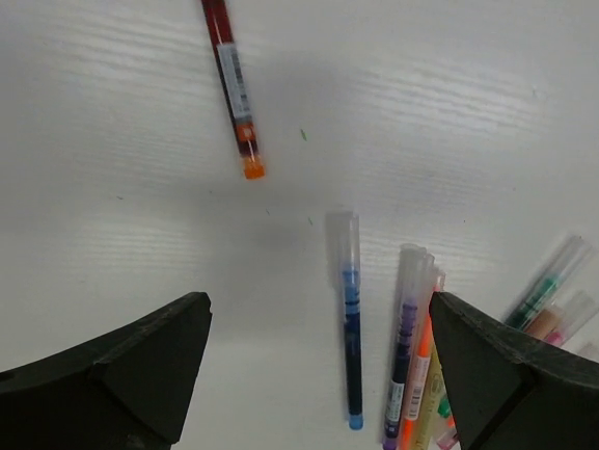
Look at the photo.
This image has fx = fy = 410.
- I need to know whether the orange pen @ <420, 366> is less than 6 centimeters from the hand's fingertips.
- Nope.
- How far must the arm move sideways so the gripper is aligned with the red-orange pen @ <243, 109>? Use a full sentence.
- The left-right offset of the red-orange pen @ <243, 109> with respect to the end effector is 1.4 inches left.
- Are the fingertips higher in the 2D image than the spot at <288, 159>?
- Nope.
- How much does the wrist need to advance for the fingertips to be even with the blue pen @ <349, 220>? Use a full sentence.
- The blue pen @ <349, 220> lies ahead of the gripper tips, along the gripper axis, by 2.6 inches.
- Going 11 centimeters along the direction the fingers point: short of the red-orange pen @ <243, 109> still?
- Nope.
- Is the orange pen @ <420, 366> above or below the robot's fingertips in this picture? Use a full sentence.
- In the picture, the orange pen @ <420, 366> is below the robot's fingertips.
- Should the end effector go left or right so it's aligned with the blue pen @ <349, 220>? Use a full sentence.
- With respect to the fingers, the blue pen @ <349, 220> is located on the right.
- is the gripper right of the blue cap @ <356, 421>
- Nope.
